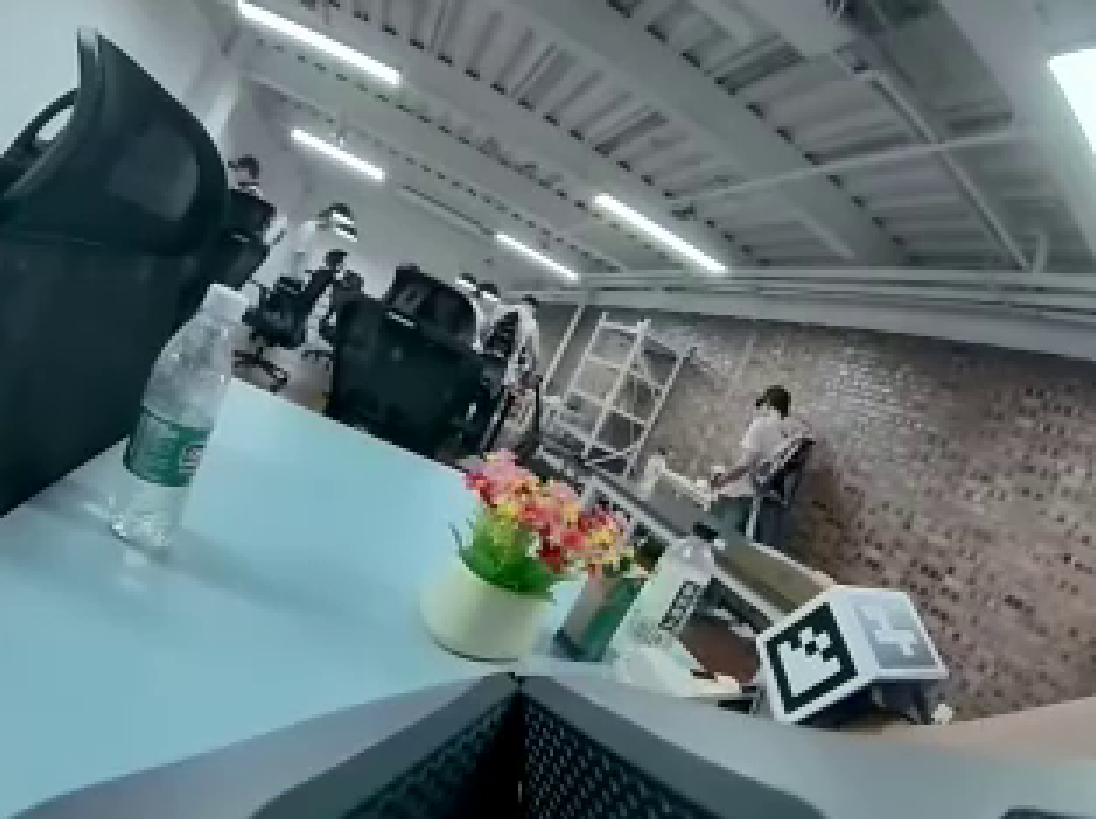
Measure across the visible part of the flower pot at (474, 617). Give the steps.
Real size ~ 11.9 cm
Edge pixels: (426, 592), (535, 640)
Size in the image = sqrt((535 - 426)**2 + (640 - 592)**2) = 119 px
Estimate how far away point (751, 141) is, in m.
2.808
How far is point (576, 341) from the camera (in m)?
5.680
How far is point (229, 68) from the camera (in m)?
3.910
